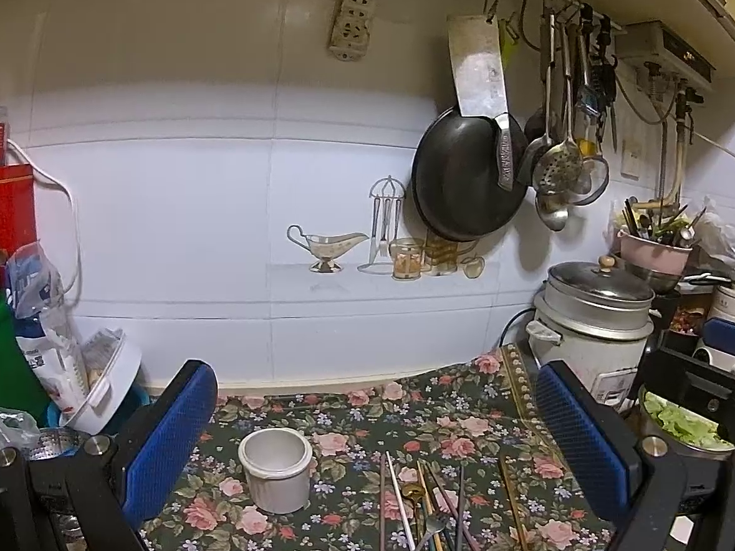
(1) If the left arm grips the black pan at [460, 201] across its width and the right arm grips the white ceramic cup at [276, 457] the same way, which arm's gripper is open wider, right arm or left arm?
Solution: left arm
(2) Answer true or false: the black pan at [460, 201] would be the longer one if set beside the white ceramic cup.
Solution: true
